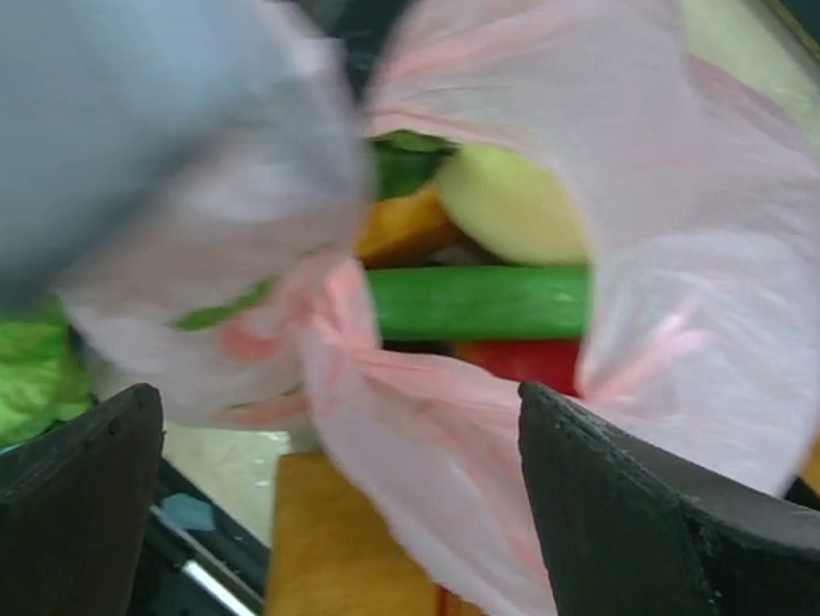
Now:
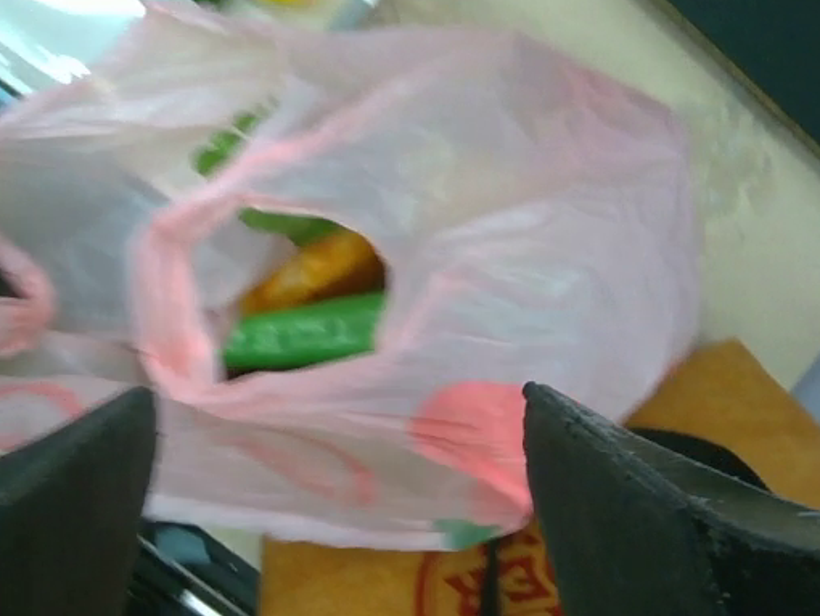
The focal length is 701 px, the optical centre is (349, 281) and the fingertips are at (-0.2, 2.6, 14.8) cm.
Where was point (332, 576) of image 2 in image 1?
[345, 564]
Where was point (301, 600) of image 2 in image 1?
[313, 587]
